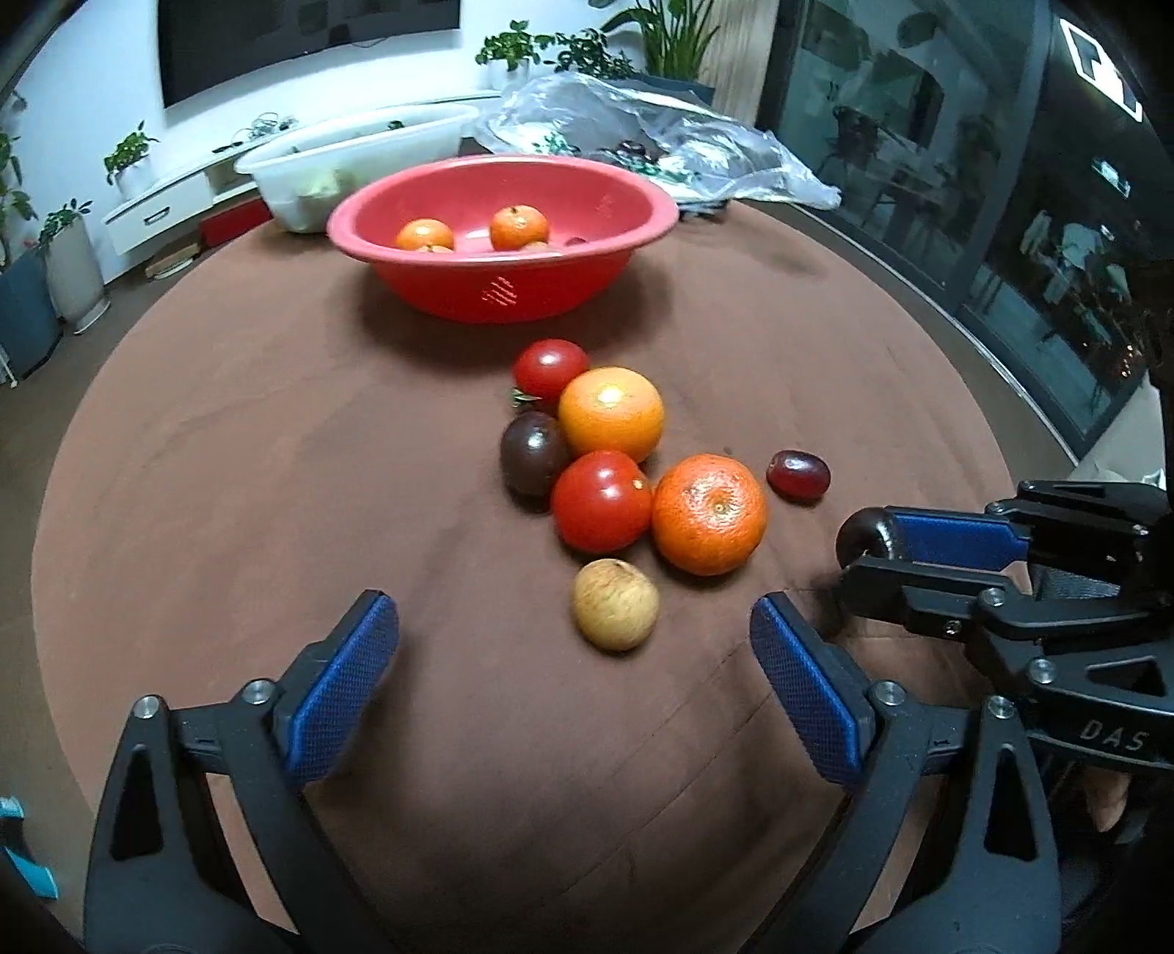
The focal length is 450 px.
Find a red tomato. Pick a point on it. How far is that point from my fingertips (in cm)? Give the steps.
Where the fingertips would meet: pixel (572, 589), depth ≈ 13.1 cm
Red tomato: pixel (601, 501), depth ≈ 13.3 cm
Ahead = object depth - fingertip depth = 13.3 - 13.1 = 0.2 cm
Right of the fingertips ≈ 0.8 cm
Down from the fingertips ≈ -2.6 cm
Distance = sqrt(ahead^2 + right^2 + down^2) = sqrt(0.2^2 + 0.8^2 + (-2.6)^2) = 2.7 cm
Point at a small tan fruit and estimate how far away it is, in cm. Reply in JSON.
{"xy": [615, 604], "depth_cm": 11.9}
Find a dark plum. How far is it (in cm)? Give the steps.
Position in the image: (533, 453)
Opposite edges: (510, 490), (553, 417)
Span in pixels = sqrt((553 - 510)^2 + (490 - 417)^2) = 85 px
Physical span ≈ 2.9 cm
Distance from the camera = focal length * physical span / span in pixels = 450 * 2.9 / 85 = 15.4 cm
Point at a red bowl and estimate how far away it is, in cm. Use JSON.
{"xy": [507, 294], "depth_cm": 19.3}
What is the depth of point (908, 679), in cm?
12.3
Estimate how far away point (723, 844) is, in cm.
9.3
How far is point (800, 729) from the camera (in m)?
0.08
